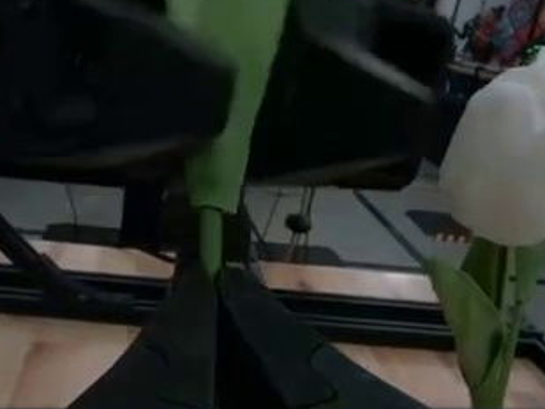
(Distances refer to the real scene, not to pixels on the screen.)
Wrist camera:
How far apart, point to point, are the spot at pixel (242, 327) and the spot at pixel (351, 355)?
Straight-line distance, the spot at pixel (242, 327) to the spot at pixel (351, 355): 544 mm.
Please report the distance between the lens and the spot at pixel (242, 327).
Relative to the camera, the spot at pixel (242, 327) sits at a depth of 81 mm.
Camera distance of the spot at pixel (290, 372)?
The z-distance from the camera to the spot at pixel (290, 372) is 68 mm.
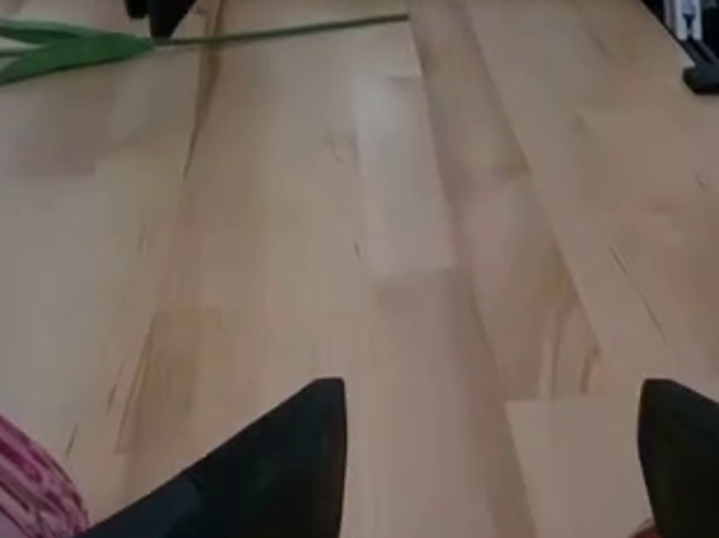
How far apart, point to point, are the spot at pixel (227, 220) and the spot at pixel (417, 264)?
Straight-line distance, the spot at pixel (227, 220) to the spot at pixel (417, 264): 96 mm.
Please report the distance between the lens and the spot at pixel (3, 259).
Relative to the camera, the spot at pixel (3, 259) sits at a depth of 353 mm.
Camera distance of the spot at pixel (227, 220)?
The z-distance from the camera to the spot at pixel (227, 220) is 373 mm.
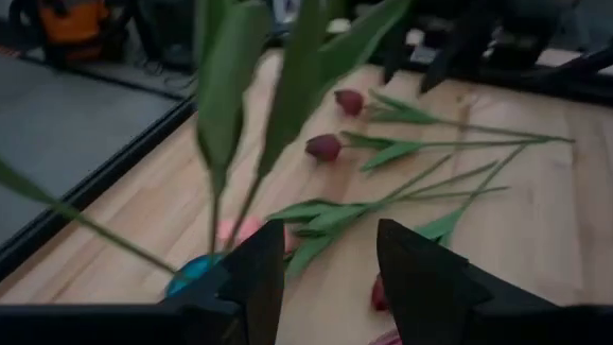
How far apart, point to point, are the spot at pixel (360, 219) and the spot at pixel (258, 136)?
Straight-line distance, the spot at pixel (360, 219) to the spot at pixel (258, 136): 200 mm.
Please report the distance between the lens and the spot at pixel (360, 219).
Relative to the camera, the spot at pixel (360, 219) sits at a depth of 383 mm.
Camera distance of the spot at pixel (585, 150)?
The z-distance from the camera to the spot at pixel (585, 150) is 456 mm.
